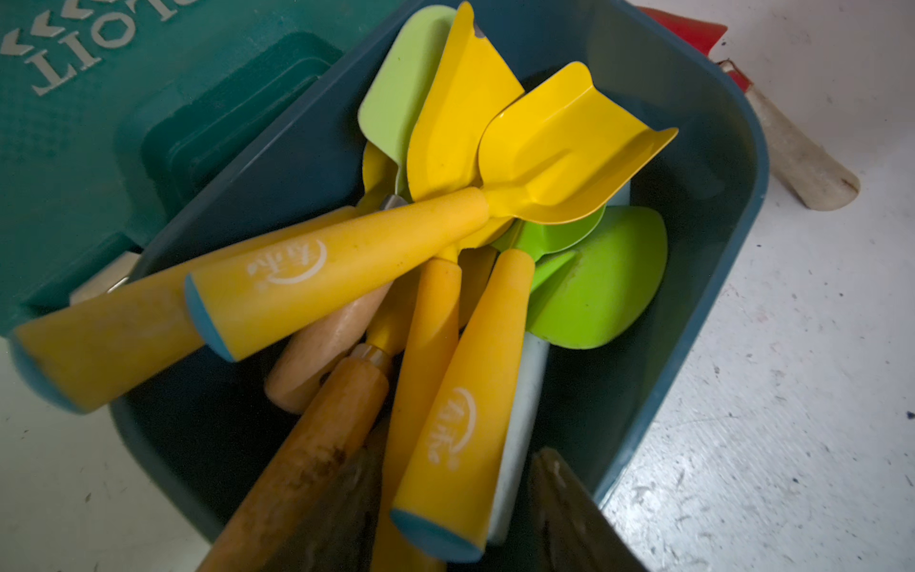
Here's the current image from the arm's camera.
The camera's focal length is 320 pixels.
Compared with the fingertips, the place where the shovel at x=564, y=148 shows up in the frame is higher.
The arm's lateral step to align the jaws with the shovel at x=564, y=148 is 2.1 in to the right.
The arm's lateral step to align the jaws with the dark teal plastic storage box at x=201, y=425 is 3.6 in to the left.
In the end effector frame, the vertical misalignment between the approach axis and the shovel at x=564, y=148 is 2.9 in up.
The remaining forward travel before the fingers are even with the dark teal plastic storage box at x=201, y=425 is 0.7 in.
